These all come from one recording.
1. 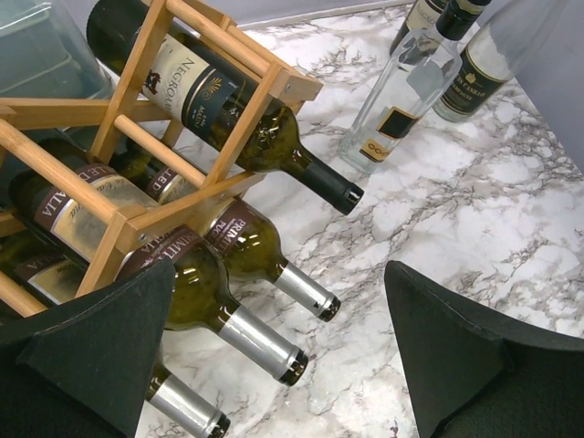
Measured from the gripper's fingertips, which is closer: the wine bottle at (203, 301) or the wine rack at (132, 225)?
wine rack
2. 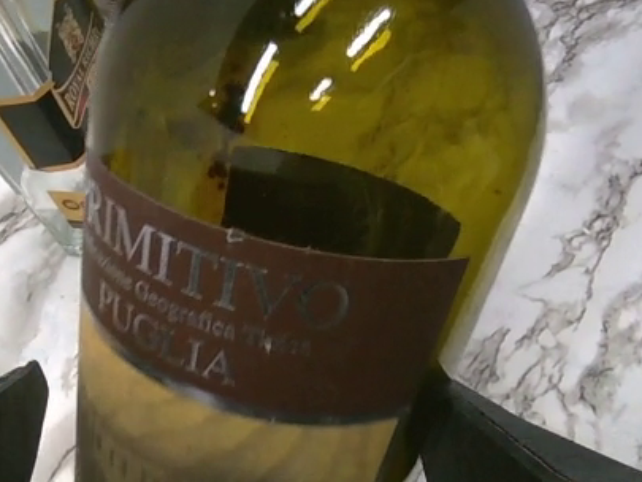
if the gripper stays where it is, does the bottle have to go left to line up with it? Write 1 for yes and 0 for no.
1
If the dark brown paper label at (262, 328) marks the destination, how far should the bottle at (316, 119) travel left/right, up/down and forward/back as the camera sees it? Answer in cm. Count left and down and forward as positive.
(+0.7, +2.8, +0.6)
